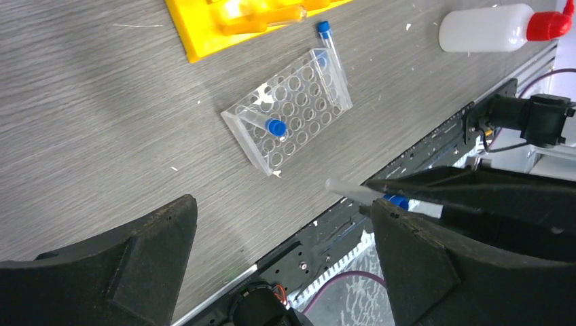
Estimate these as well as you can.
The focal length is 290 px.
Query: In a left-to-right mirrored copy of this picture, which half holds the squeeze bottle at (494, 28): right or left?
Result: left
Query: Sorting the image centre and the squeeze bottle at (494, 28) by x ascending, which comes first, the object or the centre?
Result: the centre
